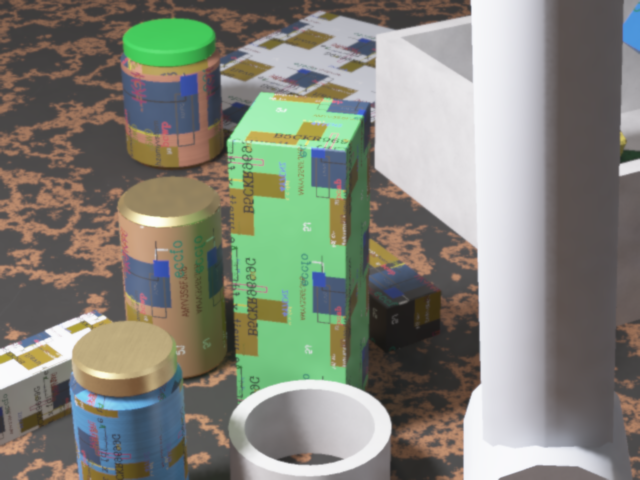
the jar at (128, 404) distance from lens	0.808 m
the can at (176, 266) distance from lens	0.965 m
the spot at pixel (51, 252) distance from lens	1.165 m
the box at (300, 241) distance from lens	0.882 m
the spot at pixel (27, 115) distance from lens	1.390 m
